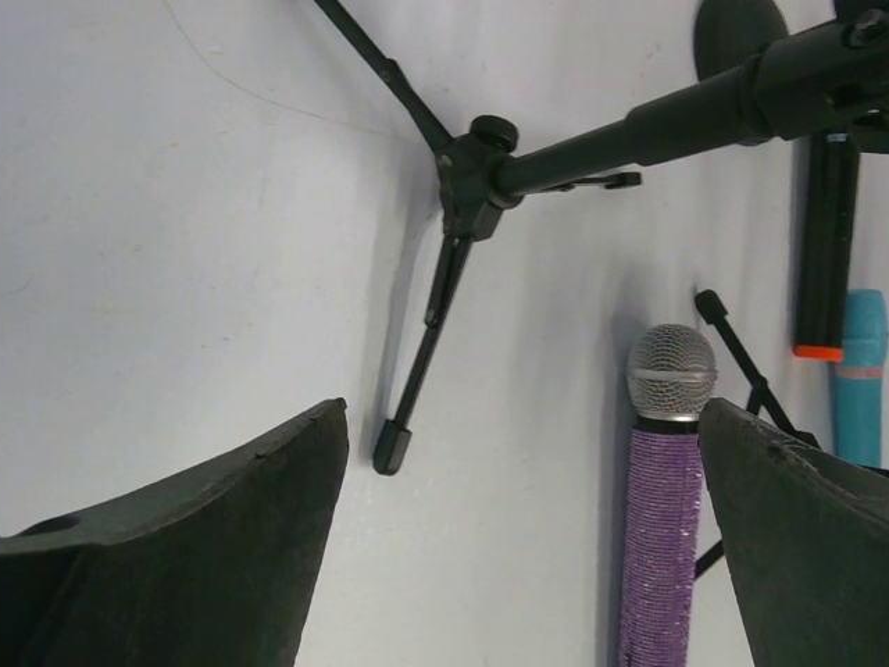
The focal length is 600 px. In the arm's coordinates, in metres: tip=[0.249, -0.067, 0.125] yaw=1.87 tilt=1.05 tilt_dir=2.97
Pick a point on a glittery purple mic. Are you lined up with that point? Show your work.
Glittery purple mic: at (664, 455)
Going straight down, the gripper lands at: (343, 384)
Gap right in the image ≈ 0.165 m
Gap up in the image ≈ -0.044 m
Image right, in the arm's axes = (cos(yaw), sin(yaw)) = (cos(1.87), sin(1.87)) = (-0.295, 0.956)
Image up, in the arm's axes = (-sin(yaw), cos(yaw)) = (-0.956, -0.295)
Move = gap right · image right + gap up · image up = 0.165 · (-0.295, 0.956) + (-0.044) · (-0.956, -0.295) = (-0.007, 0.171) m
Goal = tip + move = (0.249, -0.067) + (-0.007, 0.171) = (0.242, 0.104) m
Length of the move = √((-0.007)² + 0.171²) = 0.171 m
Lined up (within 0.02 m)? 0.171 ≥ 0.02, so no
